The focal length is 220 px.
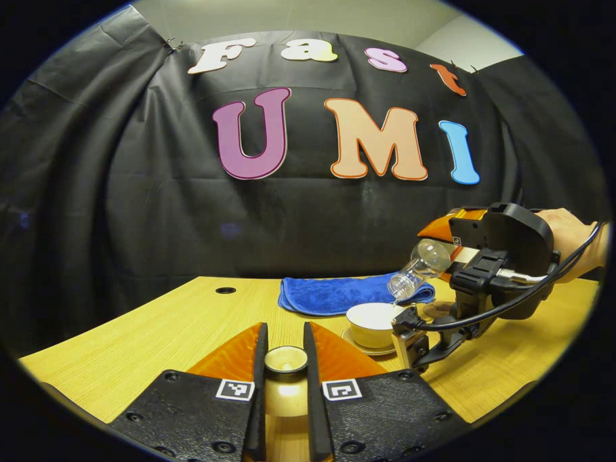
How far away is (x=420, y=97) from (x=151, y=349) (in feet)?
3.81

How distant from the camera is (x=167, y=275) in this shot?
1.920ft

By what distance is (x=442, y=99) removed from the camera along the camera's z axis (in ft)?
2.18

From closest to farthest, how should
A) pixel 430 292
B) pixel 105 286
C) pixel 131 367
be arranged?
pixel 131 367 → pixel 430 292 → pixel 105 286

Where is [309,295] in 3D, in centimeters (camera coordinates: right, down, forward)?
(0.5, 14.6, 41.8)

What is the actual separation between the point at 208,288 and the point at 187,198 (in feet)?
1.09

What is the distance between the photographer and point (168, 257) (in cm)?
59.1

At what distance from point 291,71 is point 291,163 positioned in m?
0.46

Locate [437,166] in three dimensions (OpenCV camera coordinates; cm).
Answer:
(47.3, -25.8, 65.0)

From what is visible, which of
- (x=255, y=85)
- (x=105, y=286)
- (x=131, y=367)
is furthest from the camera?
(x=255, y=85)

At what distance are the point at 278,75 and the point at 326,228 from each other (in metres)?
0.67

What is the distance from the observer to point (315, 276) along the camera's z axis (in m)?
0.67

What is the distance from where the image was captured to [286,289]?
459mm

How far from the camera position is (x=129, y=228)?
0.50 meters

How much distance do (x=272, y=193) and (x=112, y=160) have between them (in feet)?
1.82

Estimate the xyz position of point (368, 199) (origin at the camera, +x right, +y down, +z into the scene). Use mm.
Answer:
(186, -109, 640)

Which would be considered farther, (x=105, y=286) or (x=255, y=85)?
(x=255, y=85)

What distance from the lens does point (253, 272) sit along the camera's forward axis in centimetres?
64.9

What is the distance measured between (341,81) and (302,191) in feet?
1.71

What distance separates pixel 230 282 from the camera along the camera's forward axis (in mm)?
592

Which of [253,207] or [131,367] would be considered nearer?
[131,367]

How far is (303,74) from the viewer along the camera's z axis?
608 mm

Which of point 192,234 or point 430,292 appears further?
point 192,234
